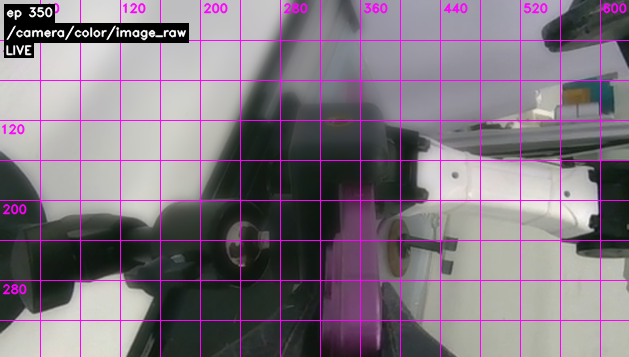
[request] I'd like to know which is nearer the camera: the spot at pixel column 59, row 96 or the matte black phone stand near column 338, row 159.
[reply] the matte black phone stand near column 338, row 159
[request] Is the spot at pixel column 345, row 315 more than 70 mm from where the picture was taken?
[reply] yes
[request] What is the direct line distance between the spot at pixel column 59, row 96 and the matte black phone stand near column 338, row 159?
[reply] around 273 mm
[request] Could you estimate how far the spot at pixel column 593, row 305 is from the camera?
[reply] around 2354 mm
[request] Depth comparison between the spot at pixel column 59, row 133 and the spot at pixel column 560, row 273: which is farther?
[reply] the spot at pixel column 560, row 273
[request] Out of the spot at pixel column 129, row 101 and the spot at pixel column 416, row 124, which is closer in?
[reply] the spot at pixel column 129, row 101
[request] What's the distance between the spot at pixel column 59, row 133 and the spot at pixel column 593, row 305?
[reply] around 2543 mm
